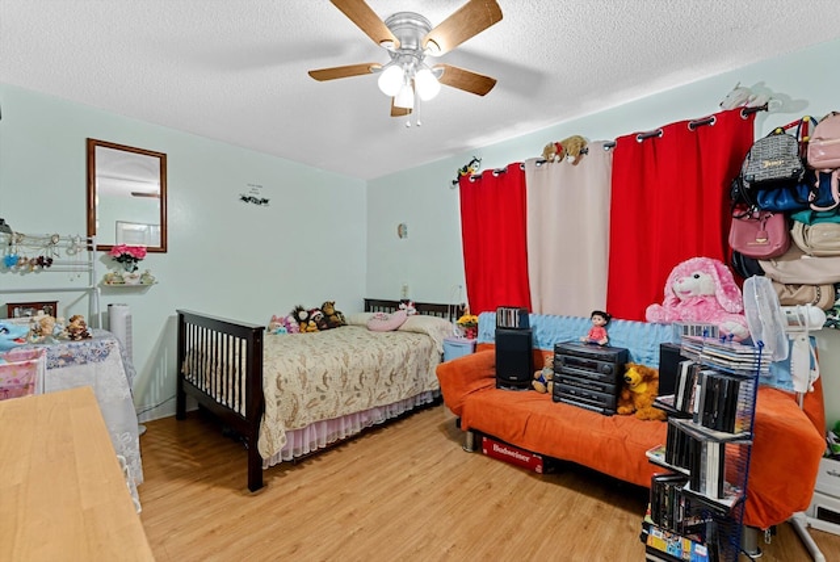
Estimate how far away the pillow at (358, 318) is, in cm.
388.3
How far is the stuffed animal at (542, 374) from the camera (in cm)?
252.5
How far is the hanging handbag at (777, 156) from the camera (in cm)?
179.7
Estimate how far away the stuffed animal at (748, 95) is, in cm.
207.0
